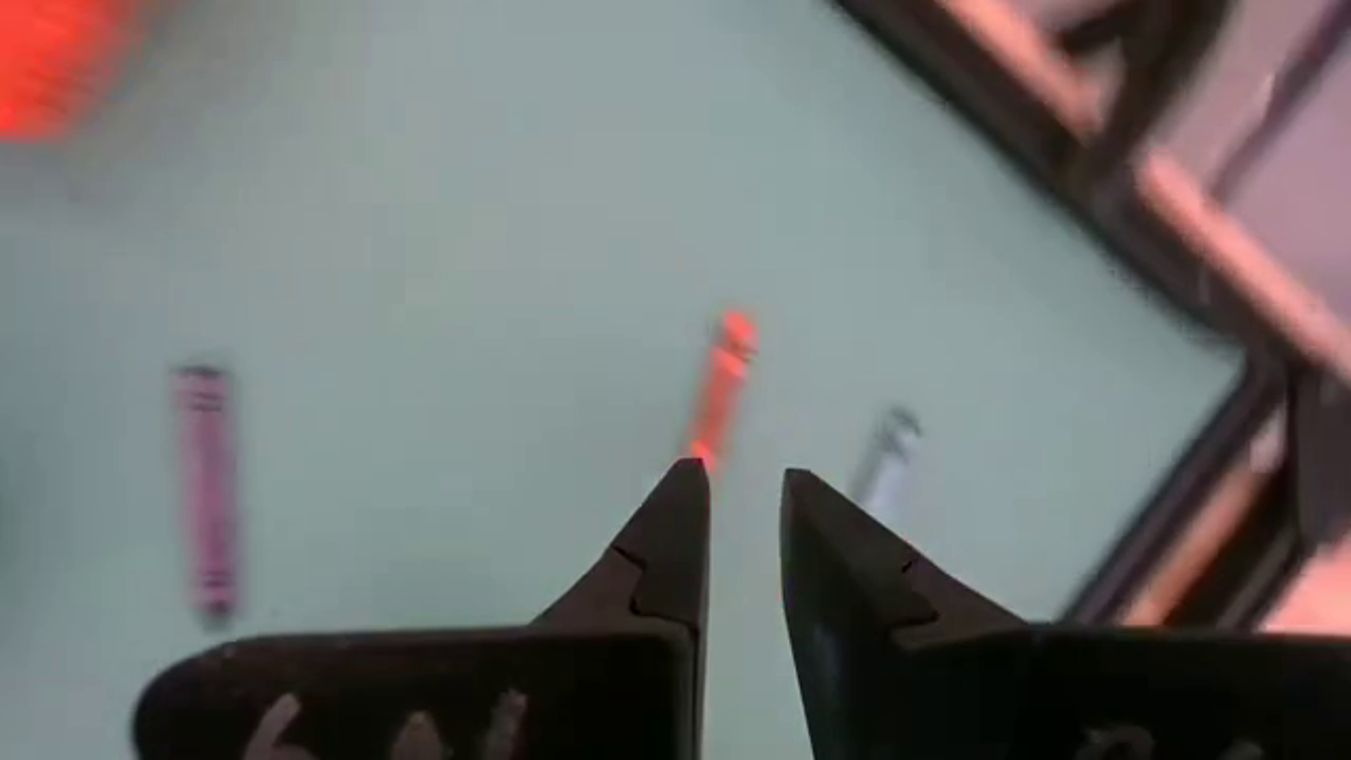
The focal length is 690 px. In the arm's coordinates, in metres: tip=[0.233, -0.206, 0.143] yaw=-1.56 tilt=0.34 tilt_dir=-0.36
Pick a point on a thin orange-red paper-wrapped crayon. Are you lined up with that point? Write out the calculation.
Thin orange-red paper-wrapped crayon: at (718, 391)
Going straight down, the gripper lands at: (669, 416)
Error right in the image ~ 0.016 m
Error up in the image ~ 0.008 m
Image right, in the arm's axes = (cos(yaw), sin(yaw)) = (cos(-1.56), sin(-1.56)) = (0.011, -1.000)
Image up, in the arm's axes = (-sin(yaw), cos(yaw)) = (1.000, 0.011)
Move = error right * image right + error up * image up = 0.016 * (0.011, -1.000) + 0.008 * (1.000, 0.011) = (0.008, -0.016) m
Goal = tip + move = (0.233, -0.206) + (0.008, -0.016) = (0.241, -0.222) m
Length of the move = sqrt(0.008**2 + (-0.016)**2) = 0.018 m
Lined up (within 0.02 m)? 0.018 < 0.02, so yes
